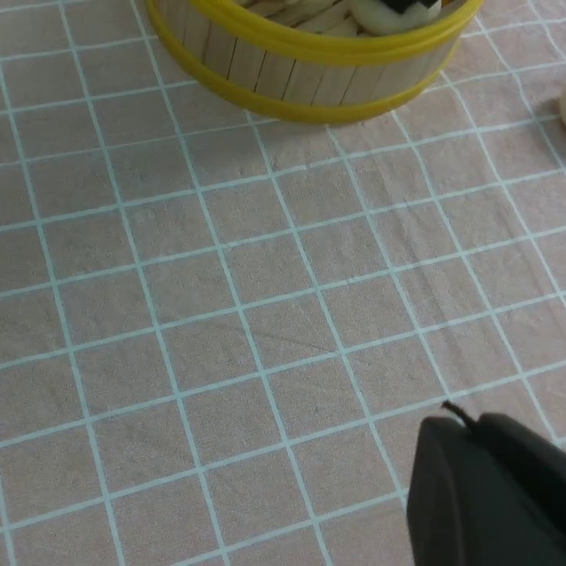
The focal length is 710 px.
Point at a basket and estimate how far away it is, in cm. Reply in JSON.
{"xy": [300, 75], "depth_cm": 42.4}
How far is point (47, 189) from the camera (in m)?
0.424
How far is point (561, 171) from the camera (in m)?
0.488
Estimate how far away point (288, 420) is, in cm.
38.5
